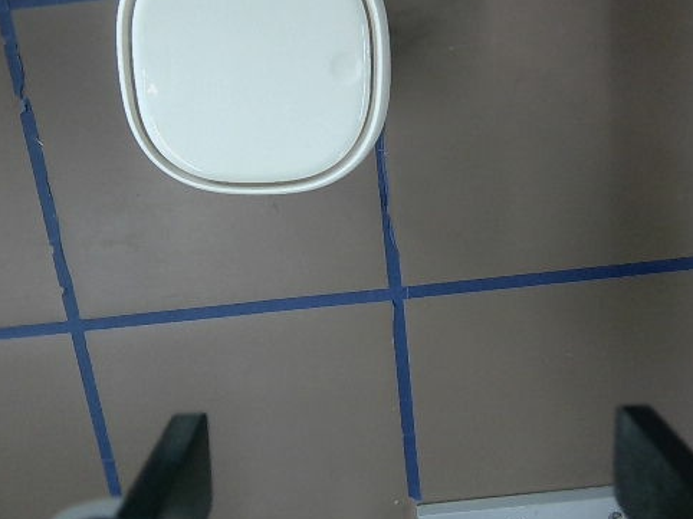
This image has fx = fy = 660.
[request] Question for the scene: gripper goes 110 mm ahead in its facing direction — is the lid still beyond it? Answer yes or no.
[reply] Yes.
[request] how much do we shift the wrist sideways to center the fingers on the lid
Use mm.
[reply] left: 62
